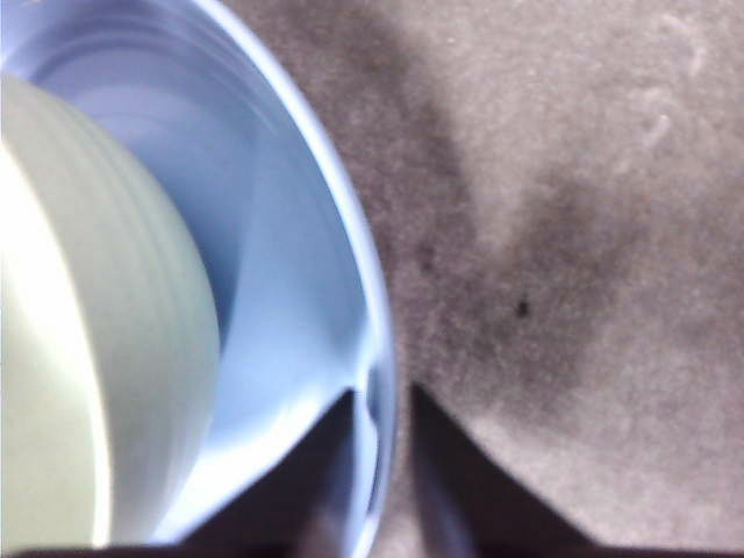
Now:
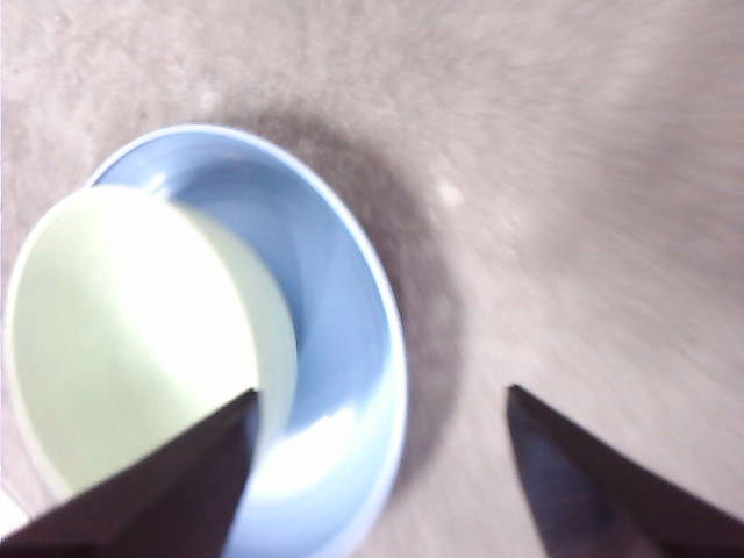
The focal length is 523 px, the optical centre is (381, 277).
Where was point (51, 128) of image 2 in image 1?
out of view
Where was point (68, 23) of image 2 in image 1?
out of view
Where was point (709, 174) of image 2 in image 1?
out of view
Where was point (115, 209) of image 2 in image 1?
out of view
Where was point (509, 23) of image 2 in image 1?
out of view
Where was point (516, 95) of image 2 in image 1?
out of view
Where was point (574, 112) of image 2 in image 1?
out of view
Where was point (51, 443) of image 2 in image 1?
out of view
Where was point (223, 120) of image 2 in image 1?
out of view
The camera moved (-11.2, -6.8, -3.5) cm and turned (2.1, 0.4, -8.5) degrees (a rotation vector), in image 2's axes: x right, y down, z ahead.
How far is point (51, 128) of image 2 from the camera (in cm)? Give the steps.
In image 1: out of view, so can't triangulate
Depth ≈ 28.1 cm
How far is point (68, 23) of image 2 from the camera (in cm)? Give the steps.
In image 1: out of view, so can't triangulate
Depth ≈ 26.6 cm
